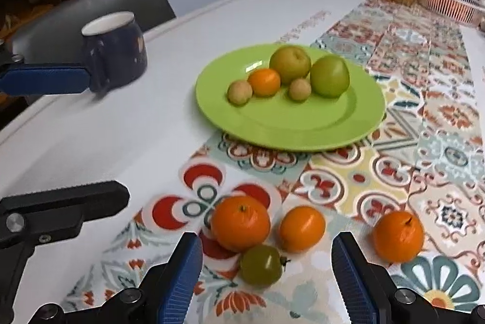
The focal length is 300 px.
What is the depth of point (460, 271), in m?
0.195
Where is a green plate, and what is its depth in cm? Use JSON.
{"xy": [320, 123], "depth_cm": 30.7}
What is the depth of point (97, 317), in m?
0.063
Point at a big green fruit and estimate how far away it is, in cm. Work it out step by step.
Position in the image: (330, 78)
Edge pixels: (310, 76), (349, 76)
Size in pixels = 349 − 310 = 39 px
Real size ≈ 4.4 cm
Distance from the camera = focal length × real size / size in pixels = 300 × 4.4 / 39 = 33.8 cm
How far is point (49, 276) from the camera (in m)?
0.178
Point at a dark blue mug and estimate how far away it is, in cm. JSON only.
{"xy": [114, 45], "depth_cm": 31.8}
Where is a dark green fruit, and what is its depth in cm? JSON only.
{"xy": [261, 263], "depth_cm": 18.3}
